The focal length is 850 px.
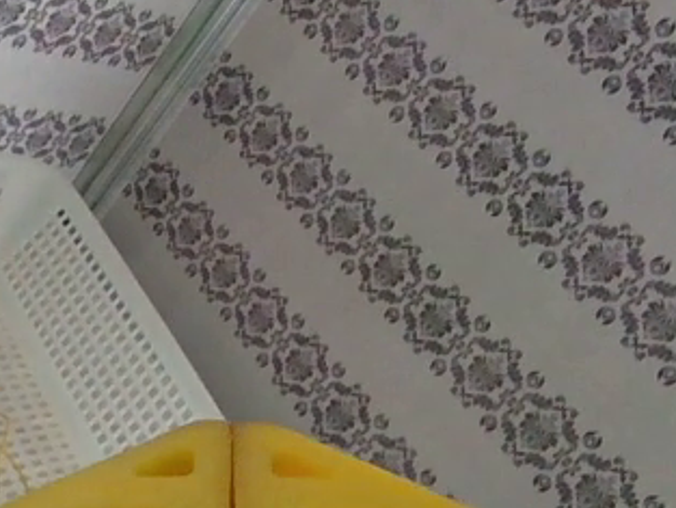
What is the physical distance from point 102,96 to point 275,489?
800mm

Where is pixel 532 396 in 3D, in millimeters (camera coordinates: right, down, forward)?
(154, 113, 728)

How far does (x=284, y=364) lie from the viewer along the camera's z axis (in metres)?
0.832

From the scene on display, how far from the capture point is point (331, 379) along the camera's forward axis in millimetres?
811

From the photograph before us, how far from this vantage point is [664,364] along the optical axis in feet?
2.236

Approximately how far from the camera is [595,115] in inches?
27.07

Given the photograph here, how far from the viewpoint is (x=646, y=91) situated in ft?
2.194

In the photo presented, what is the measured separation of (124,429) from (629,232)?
1.353 ft

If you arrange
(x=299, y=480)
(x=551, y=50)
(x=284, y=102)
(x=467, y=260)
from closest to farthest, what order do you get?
(x=299, y=480)
(x=551, y=50)
(x=467, y=260)
(x=284, y=102)

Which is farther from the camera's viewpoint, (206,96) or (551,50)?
(206,96)

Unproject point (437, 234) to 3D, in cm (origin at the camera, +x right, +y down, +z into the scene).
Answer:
(8.4, -1.8, 75.4)

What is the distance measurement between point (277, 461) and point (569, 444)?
672 millimetres

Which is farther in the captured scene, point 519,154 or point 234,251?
point 234,251

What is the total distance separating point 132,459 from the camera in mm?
82

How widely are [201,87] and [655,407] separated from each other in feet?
1.635

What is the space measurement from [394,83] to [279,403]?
32.2 cm

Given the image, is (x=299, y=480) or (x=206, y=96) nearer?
(x=299, y=480)

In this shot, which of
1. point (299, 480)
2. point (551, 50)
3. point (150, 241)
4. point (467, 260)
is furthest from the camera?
point (150, 241)

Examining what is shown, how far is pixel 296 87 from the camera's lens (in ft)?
2.638

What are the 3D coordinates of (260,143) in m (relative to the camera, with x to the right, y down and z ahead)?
(-0.077, -0.108, 0.828)

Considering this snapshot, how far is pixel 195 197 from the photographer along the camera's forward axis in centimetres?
86.7

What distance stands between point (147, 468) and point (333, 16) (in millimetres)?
740

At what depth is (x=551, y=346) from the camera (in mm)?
718
